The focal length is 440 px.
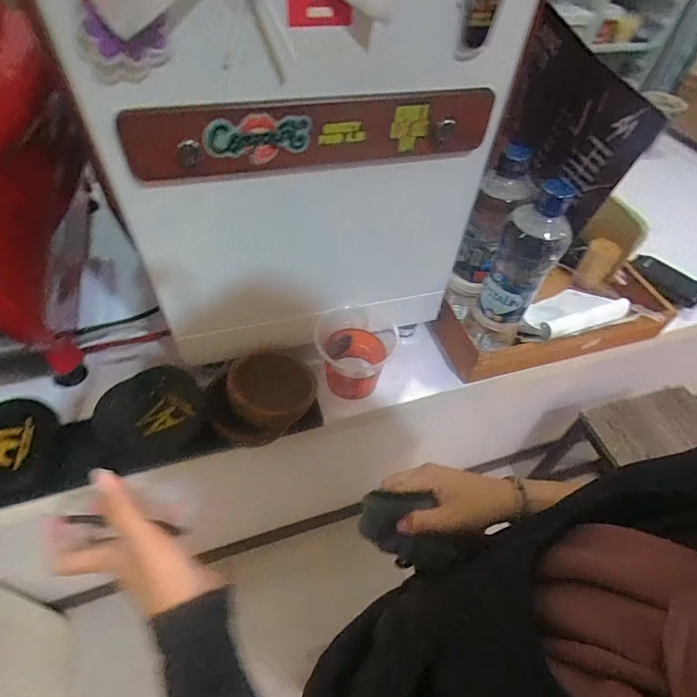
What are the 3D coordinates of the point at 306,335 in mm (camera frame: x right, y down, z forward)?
(-50, -15, 515)

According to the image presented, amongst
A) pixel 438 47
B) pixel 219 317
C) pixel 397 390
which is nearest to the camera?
pixel 438 47

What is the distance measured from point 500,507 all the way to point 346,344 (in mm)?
251

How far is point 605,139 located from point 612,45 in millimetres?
1689

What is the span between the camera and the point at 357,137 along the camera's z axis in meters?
0.34

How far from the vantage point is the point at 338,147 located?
34.5 centimetres

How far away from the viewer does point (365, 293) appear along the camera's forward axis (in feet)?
1.66

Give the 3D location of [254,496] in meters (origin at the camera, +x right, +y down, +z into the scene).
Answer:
(-0.260, 0.410, 1.213)

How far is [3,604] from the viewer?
2.879ft

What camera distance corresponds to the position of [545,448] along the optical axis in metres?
1.39

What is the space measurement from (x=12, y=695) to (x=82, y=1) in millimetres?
1138

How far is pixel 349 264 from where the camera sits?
1.546 feet

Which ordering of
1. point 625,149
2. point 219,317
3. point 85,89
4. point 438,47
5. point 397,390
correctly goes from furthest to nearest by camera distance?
point 397,390 > point 219,317 > point 625,149 > point 438,47 > point 85,89

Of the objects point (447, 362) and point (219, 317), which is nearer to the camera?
point (219, 317)

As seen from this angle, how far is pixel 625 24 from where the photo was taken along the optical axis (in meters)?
1.45

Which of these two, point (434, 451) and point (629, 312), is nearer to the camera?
point (629, 312)

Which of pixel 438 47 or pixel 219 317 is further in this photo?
pixel 219 317

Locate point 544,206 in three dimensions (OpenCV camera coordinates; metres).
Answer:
(0.185, -0.134, 0.410)

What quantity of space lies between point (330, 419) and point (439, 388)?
0.479 ft

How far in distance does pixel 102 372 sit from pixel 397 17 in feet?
1.61

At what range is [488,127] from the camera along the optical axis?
1.180 feet

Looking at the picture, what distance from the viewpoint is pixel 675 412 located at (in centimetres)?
99.4

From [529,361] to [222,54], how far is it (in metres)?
0.48
